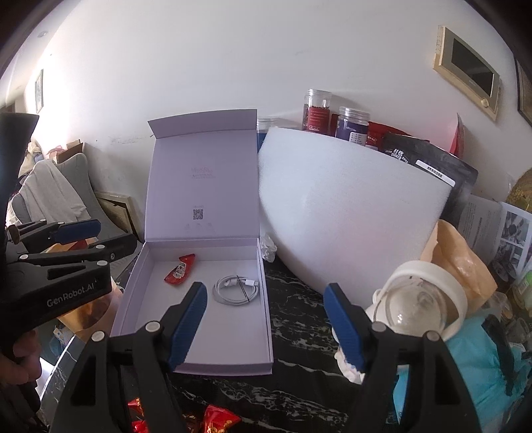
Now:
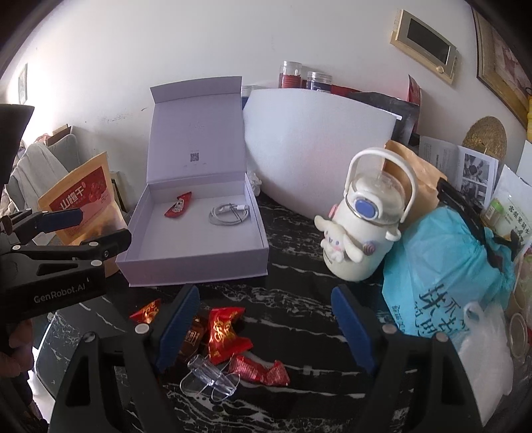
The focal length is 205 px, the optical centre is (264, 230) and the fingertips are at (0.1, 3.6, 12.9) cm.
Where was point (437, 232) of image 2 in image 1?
[468, 361]
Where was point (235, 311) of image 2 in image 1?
[230, 420]
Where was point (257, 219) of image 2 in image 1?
[265, 304]
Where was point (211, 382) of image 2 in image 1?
out of view
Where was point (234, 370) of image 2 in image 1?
out of view
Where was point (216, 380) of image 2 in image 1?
out of view
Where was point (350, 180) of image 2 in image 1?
[385, 293]
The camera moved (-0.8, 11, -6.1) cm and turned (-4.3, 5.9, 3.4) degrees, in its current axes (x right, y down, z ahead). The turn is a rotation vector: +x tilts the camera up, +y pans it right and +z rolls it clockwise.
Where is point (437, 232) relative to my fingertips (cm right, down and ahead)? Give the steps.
In image 1: (468, 361)
Lens distortion: too large to triangulate
Depth: about 18.1 cm
Right of the camera: about 20.8 cm
Down from the camera: about 0.3 cm
Offset = (right, down, depth) - fingertips = (20.8, 0.3, 18.1) - (0.1, 3.6, 12.9) = (20.7, -3.3, 5.2) cm
Between the fingers? no
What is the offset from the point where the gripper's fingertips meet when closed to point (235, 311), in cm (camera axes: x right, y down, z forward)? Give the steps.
In image 1: (230, 420)
Lens distortion: too large to triangulate
Depth: about 22.6 cm
Right of the camera: about -3.4 cm
Down from the camera: about 9.5 cm
Offset = (right, down, depth) - fingertips = (-3.4, 9.5, 22.6) - (0.1, 3.6, 12.9) = (-3.5, 5.9, 9.7) cm
Between the fingers? no
